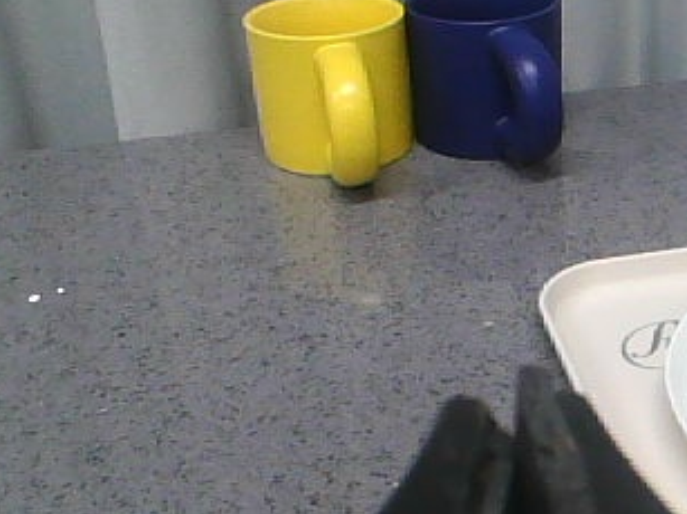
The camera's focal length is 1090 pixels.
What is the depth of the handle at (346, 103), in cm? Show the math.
True span ≈ 7.4 cm
Edges: (338, 43), (358, 184)
Span in pixels = √((358 - 338)² + (184 - 43)²) = 142 px
Depth = focal length · true span / span in pixels = 1090 · 7.4 / 142 = 56.8 cm
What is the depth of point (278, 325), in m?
0.474
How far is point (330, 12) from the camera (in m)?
0.643
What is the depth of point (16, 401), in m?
0.434
